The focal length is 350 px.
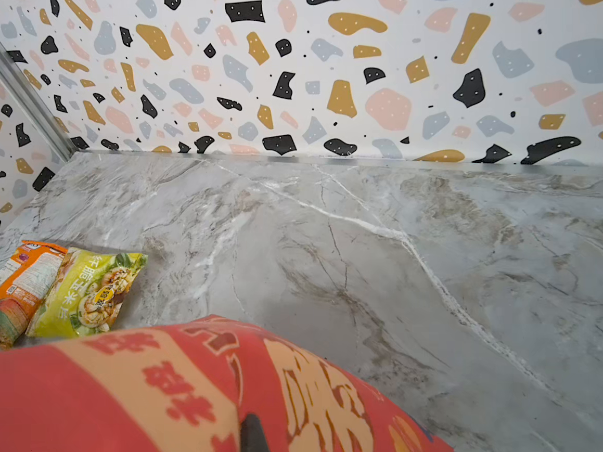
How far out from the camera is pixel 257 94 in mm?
535

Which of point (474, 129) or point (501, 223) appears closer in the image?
point (501, 223)

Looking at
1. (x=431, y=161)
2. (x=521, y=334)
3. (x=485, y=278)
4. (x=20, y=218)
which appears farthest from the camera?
(x=20, y=218)

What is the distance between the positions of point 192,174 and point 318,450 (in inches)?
21.41

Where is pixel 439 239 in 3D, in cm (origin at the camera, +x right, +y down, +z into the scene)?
(14.8, 1.4, 42.4)

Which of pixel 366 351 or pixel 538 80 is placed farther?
pixel 538 80

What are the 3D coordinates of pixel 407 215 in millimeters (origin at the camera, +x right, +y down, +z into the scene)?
(122, -11, 453)

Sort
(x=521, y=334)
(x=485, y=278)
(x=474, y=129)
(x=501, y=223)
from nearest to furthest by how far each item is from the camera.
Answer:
(x=521, y=334), (x=485, y=278), (x=501, y=223), (x=474, y=129)

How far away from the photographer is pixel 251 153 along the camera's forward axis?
24.36 inches

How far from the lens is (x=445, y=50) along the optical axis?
1.425 feet

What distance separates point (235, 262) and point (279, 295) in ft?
0.253

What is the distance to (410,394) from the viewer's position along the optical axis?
1.066ft

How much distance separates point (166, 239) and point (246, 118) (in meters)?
0.226

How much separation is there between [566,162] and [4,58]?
922mm

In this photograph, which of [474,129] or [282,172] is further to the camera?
[282,172]

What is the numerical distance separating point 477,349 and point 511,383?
3.2 cm

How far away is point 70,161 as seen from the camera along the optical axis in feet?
2.270

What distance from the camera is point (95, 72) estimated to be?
57.7cm

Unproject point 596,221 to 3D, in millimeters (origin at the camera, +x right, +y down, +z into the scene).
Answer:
(288, -3, 411)

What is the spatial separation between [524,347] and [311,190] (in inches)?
11.20

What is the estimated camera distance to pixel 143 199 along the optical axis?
564 mm

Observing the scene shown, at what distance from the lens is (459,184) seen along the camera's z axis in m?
0.471

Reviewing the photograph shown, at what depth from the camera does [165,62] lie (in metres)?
0.532
